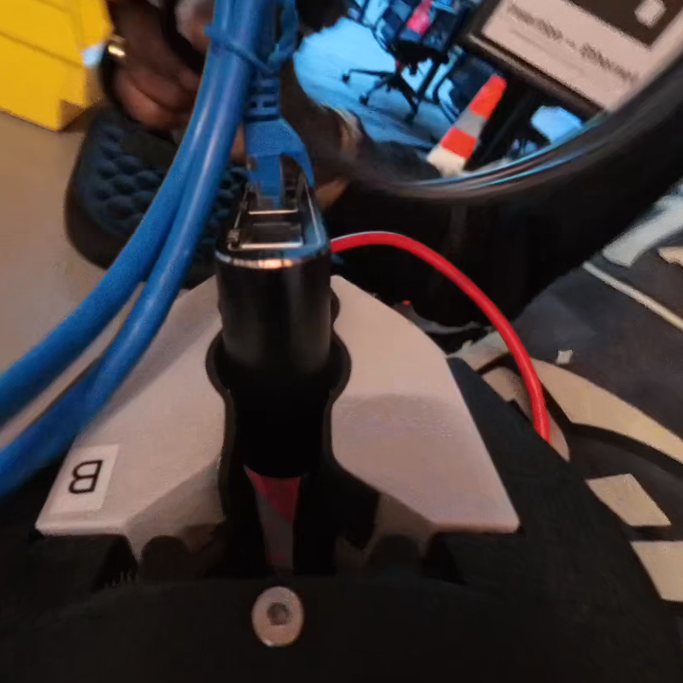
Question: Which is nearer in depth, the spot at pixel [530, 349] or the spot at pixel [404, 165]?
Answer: the spot at pixel [530, 349]

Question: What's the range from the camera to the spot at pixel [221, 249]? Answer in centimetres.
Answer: approximately 7.7 cm

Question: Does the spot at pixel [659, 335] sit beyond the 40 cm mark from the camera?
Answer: no

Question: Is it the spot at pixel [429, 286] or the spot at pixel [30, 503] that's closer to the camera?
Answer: the spot at pixel [30, 503]

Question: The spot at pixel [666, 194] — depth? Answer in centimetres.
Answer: approximately 22.8 cm

